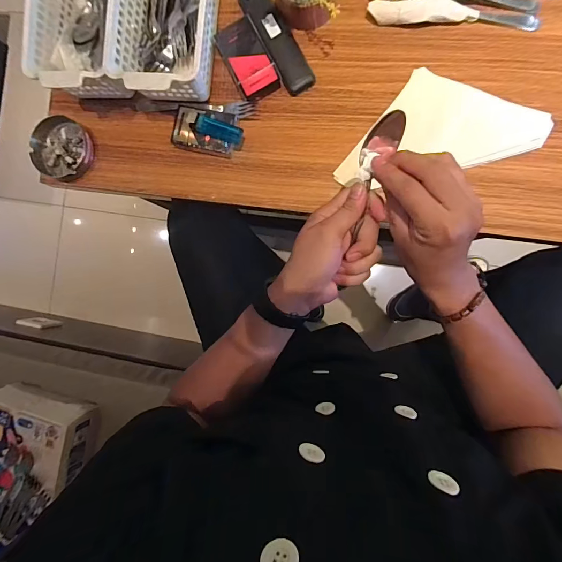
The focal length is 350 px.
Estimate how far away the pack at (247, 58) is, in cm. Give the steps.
Edges: (227, 25), (266, 94)
Physical span ≈ 11.0 cm
Apparent span = √((266 − 227)² + (94 − 25)²) = 79 px
Distance = focal length × physical span ÷ apparent span = 350 × 11.0 ÷ 79 = 48.7 cm
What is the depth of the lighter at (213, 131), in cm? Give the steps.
Edges: (194, 121), (242, 140)
Physical span ≈ 7.3 cm
Apparent span = √((242 − 194)² + (140 − 121)²) = 52 px
Distance = focal length × physical span ÷ apparent span = 350 × 7.3 ÷ 52 = 49.1 cm
